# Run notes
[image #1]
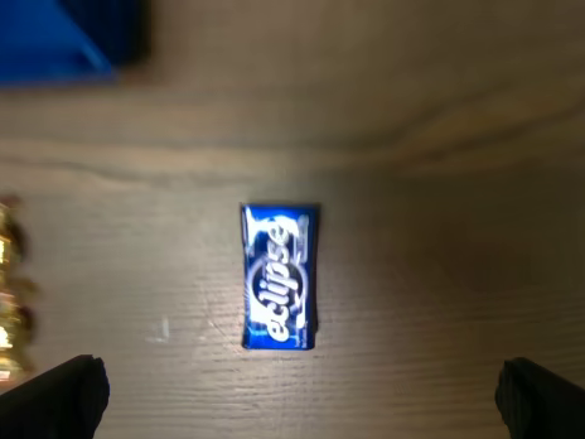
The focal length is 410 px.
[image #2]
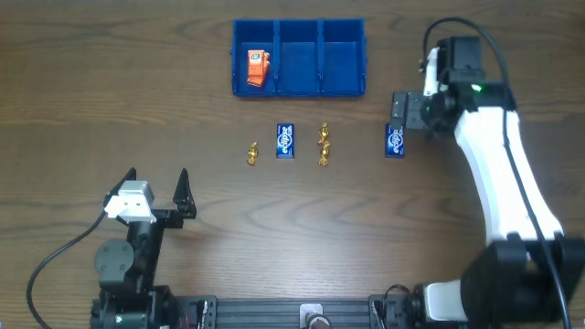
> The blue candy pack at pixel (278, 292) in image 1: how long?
around 75 mm
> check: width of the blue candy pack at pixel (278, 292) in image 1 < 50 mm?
yep
